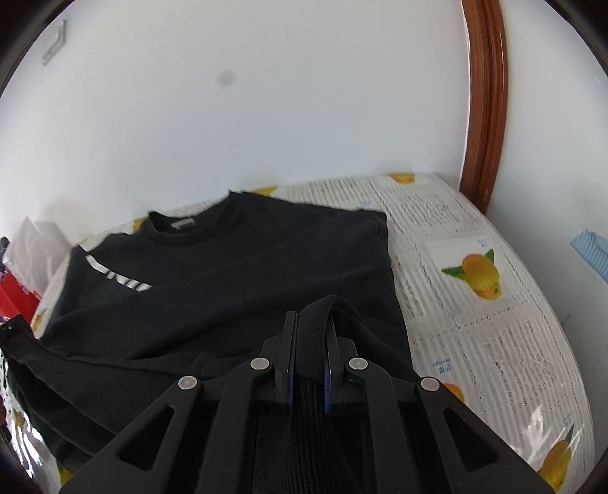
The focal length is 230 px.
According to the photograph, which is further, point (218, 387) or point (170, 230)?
point (170, 230)

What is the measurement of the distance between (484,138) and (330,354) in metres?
0.496

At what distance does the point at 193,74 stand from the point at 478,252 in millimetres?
465

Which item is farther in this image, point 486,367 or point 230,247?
point 230,247

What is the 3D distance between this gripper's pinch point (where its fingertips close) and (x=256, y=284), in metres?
0.107

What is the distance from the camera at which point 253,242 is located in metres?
0.277

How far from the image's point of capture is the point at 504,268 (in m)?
0.222

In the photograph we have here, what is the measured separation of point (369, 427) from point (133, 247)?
403 mm

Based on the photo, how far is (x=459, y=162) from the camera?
0.397m

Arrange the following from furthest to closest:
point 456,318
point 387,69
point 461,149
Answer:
1. point 461,149
2. point 387,69
3. point 456,318

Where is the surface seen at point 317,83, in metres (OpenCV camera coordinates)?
(0.014, -0.260, 0.281)

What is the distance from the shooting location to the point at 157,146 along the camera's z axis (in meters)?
0.299

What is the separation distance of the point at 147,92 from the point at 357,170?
1.259 feet

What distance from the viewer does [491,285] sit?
0.687 feet

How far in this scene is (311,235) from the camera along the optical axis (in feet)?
0.872

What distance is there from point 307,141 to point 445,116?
268mm

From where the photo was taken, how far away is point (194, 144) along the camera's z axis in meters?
0.313

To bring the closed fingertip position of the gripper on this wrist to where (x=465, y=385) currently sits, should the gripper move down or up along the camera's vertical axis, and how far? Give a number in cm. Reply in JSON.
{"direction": "down", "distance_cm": 7.0}

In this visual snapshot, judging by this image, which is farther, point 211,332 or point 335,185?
point 335,185

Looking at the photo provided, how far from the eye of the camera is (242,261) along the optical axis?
253mm

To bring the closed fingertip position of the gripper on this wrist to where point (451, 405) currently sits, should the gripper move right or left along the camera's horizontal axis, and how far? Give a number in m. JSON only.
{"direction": "right", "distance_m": 0.043}

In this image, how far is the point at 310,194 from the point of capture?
14.74 inches

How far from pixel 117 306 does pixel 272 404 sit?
25.7cm

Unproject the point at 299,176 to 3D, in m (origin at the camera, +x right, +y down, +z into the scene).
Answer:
(-0.015, -0.140, 0.389)

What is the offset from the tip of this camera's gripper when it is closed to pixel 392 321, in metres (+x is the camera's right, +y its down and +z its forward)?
(0.065, 0.013, 0.045)

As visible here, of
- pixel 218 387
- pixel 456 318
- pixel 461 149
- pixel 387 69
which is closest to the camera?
pixel 218 387

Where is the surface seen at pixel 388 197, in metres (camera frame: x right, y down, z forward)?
(0.127, -0.096, 0.351)
